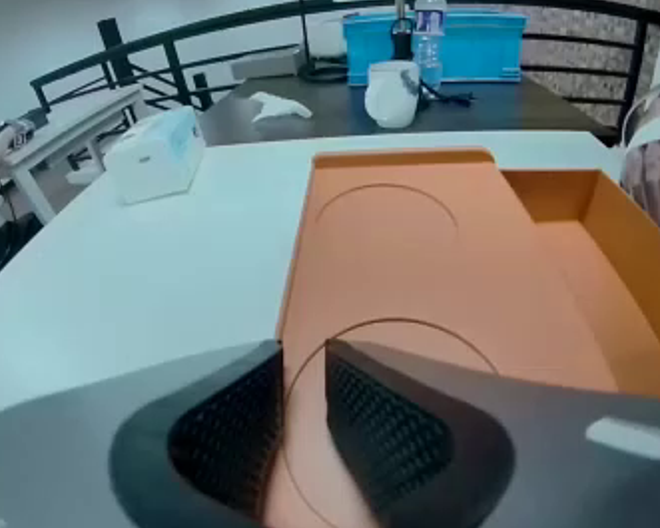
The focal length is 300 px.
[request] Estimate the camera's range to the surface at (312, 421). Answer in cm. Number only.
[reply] 12.6
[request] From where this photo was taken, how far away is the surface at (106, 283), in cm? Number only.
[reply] 26.8
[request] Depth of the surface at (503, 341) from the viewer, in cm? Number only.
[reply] 12.4
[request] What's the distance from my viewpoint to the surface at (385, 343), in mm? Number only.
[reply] 131
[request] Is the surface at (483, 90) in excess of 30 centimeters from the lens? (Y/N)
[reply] Y.
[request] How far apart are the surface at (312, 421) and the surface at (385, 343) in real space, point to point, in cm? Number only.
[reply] 4.5
